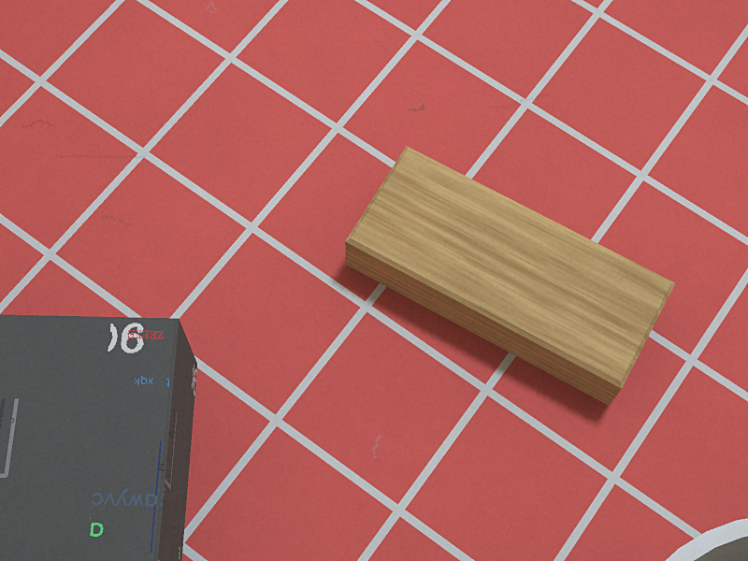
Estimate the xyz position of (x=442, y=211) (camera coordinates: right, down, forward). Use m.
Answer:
(0.019, -0.019, 0.317)

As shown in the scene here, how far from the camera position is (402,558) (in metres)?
0.30

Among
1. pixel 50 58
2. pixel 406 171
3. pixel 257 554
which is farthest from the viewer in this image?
pixel 50 58

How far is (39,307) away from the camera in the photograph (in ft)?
1.07

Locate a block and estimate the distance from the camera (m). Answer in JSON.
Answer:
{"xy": [508, 274], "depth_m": 0.311}

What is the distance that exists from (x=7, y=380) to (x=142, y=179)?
0.09 metres

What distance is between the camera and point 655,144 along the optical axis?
0.35 meters

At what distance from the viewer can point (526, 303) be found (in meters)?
0.31

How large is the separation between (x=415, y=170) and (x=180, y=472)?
10.3 cm

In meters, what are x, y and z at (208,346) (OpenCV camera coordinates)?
(-0.046, 0.018, 0.321)

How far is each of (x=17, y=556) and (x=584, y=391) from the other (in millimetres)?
151

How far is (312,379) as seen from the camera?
0.32 metres

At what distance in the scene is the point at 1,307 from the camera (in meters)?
0.33

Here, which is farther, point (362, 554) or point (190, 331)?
point (190, 331)

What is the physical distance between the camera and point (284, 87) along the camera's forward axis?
0.35 m

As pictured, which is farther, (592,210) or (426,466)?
(592,210)

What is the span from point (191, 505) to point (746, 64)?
212mm

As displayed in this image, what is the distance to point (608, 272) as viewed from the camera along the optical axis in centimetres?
31.1
